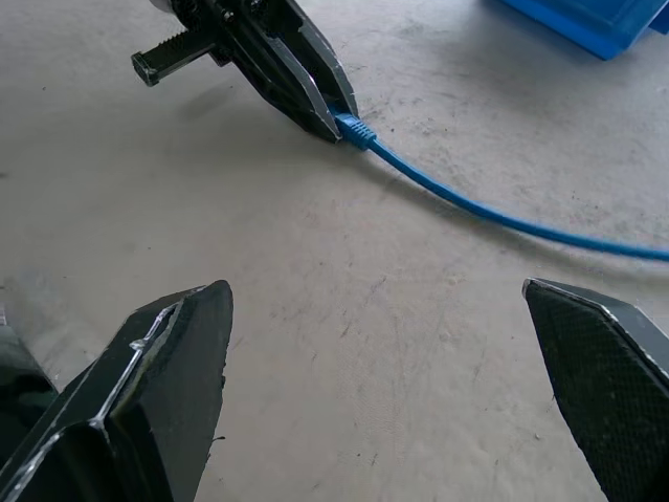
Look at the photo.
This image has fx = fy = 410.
<question>Let me know the depth of the surface at x=602, y=281. In m, please. Use a full sentence.</question>
<answer>Relative to the camera, the surface at x=602, y=281 sits at a depth of 0.169 metres.</answer>
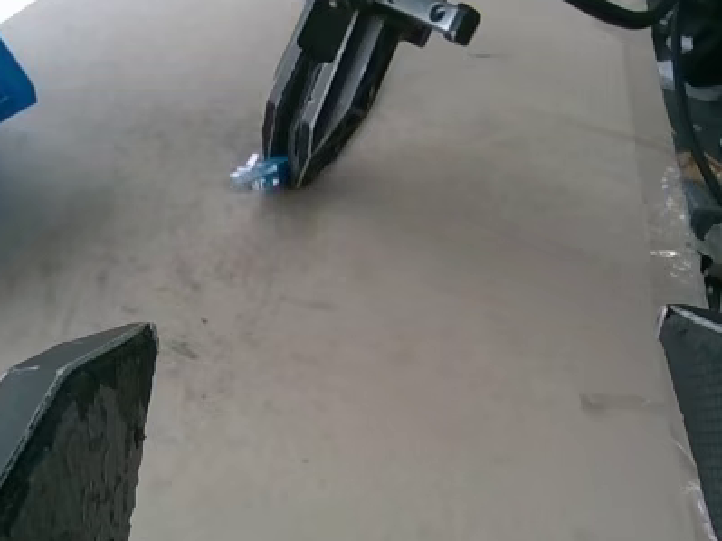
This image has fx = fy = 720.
<question>Let me know the depth of the surface at x=214, y=337. In m, please. Use a full sentence.</question>
<answer>Relative to the camera, the surface at x=214, y=337 sits at a depth of 0.209 metres.</answer>
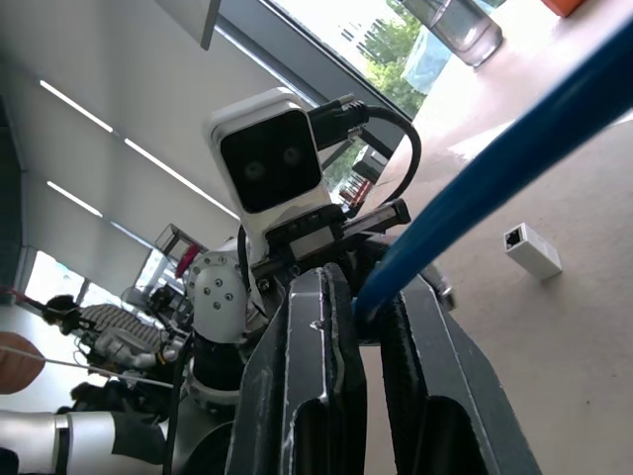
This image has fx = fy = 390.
<question>Let me know the depth of the surface at x=249, y=364. In m, please. Use a full sentence.</question>
<answer>Relative to the camera, the surface at x=249, y=364 sits at a depth of 0.066 metres.</answer>
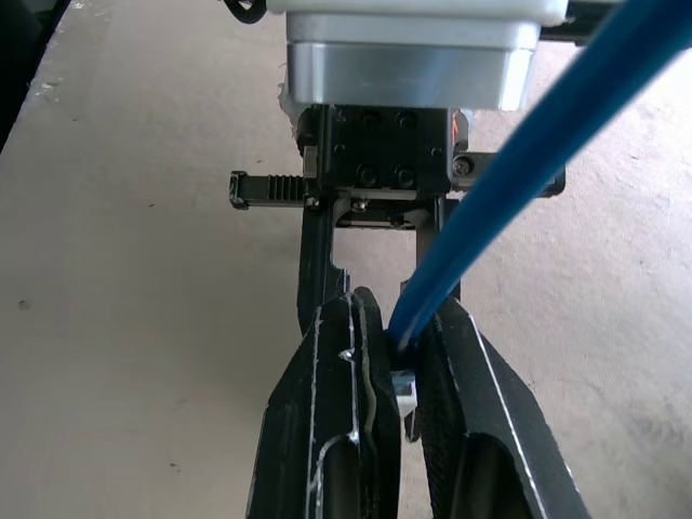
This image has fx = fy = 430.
<question>Let me know the depth of the surface at x=371, y=197. In m, please. Use a full sentence.</question>
<answer>Relative to the camera, the surface at x=371, y=197 sits at a depth of 0.131 metres.</answer>
